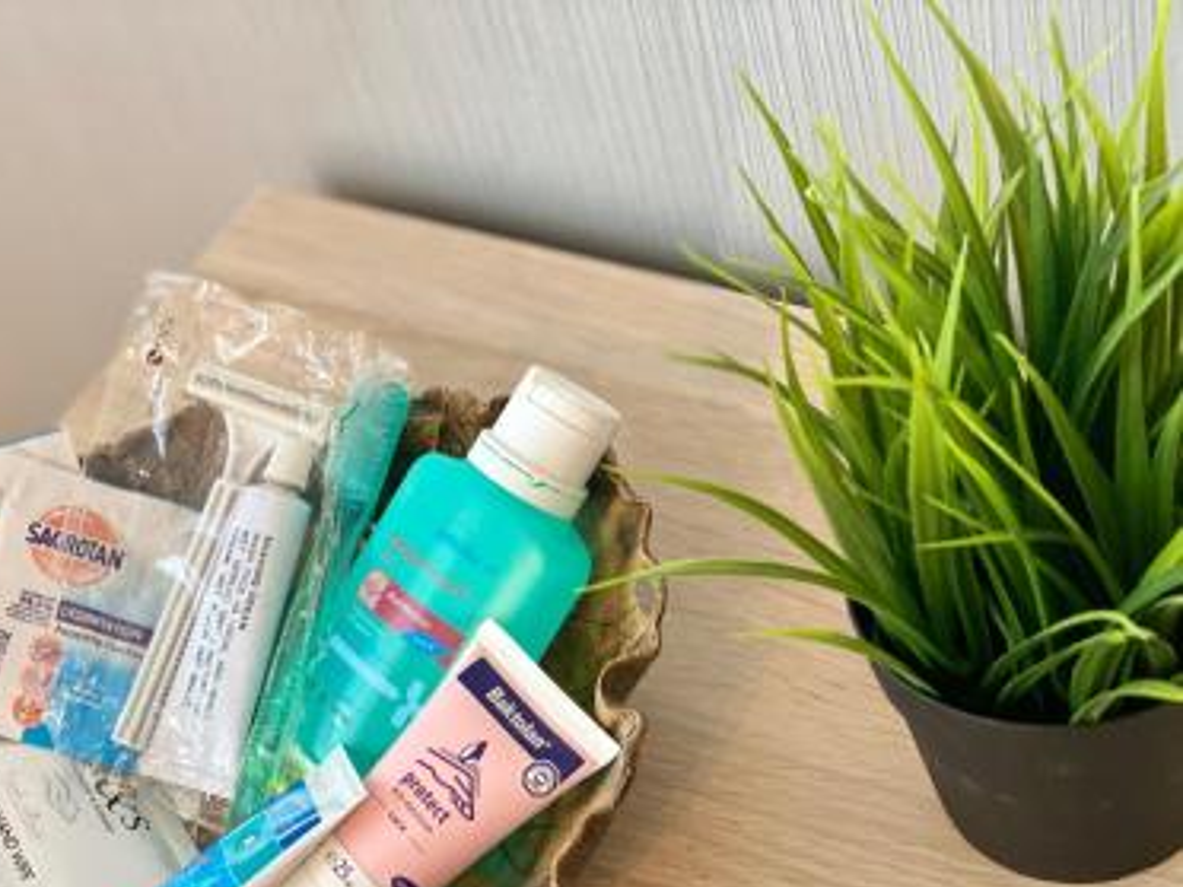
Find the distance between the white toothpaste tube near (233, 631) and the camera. The white toothpaste tube near (233, 631) lies at roughly 90.7 cm from the camera.
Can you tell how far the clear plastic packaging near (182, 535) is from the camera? The distance from the camera to the clear plastic packaging near (182, 535) is 94.1 cm.
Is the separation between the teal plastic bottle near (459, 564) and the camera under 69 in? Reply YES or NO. YES
